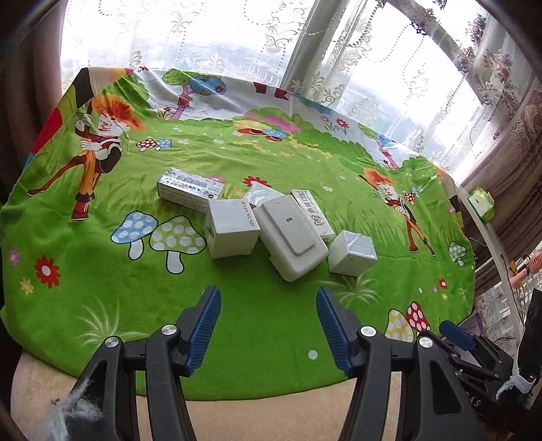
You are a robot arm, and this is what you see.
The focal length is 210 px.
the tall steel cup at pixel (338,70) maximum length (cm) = no tall steel cup in this image
